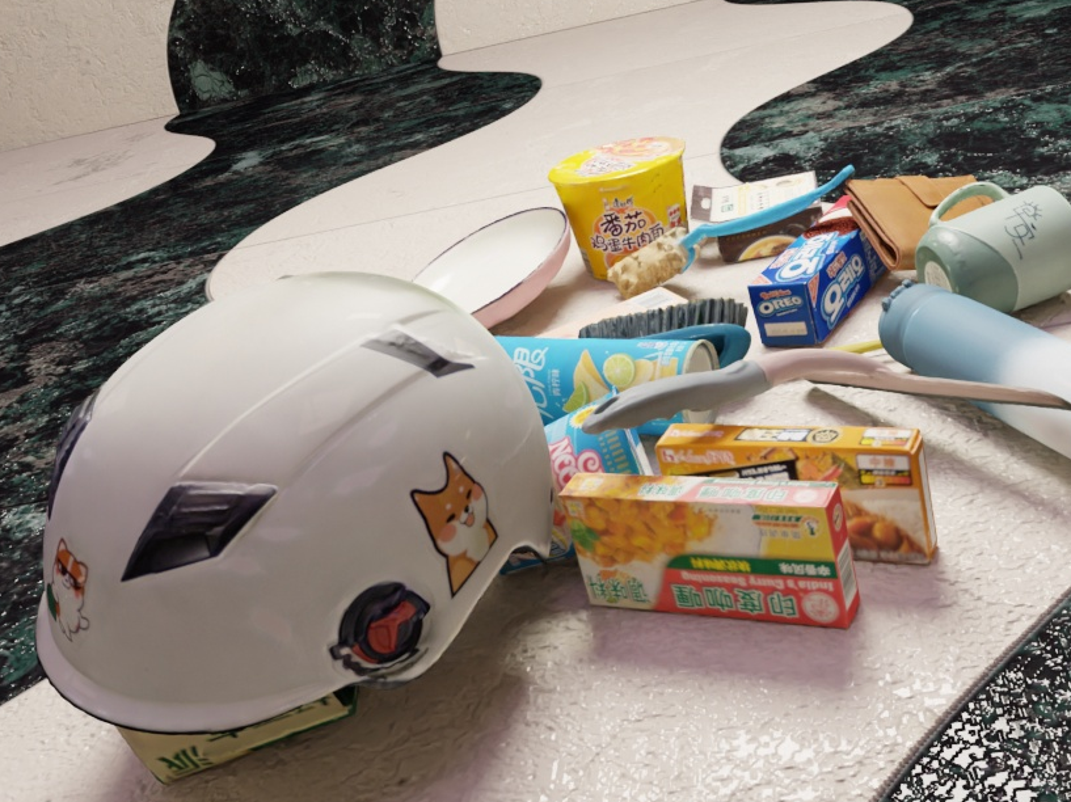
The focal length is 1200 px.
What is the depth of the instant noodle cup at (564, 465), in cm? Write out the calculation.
Edges: (502, 572), (640, 439)
Physical span across the view ≈ 11.7 cm
Apparent span = sqrt((640 - 502)^2 + (572 - 439)^2) = 192 px
Depth = focal length * physical span / apparent span = 1200 * 11.7 / 192 = 73.1 cm
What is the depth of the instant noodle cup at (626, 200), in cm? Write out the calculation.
Edges: (558, 196), (684, 143)
Physical span across the view ≈ 13.6 cm
Apparent span = sqrt((684 - 558)^2 + (196 - 143)^2) = 137 px
Depth = focal length * physical span / apparent span = 1200 * 13.6 / 137 = 119.1 cm
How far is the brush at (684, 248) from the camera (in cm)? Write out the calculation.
Edges: (617, 289), (851, 165)
Physical span across the view ≈ 23.4 cm
Apparent span = sqrt((851 - 617)^2 + (289 - 165)^2) = 265 px
Depth = focal length * physical span / apparent span = 1200 * 23.4 / 265 = 106.0 cm
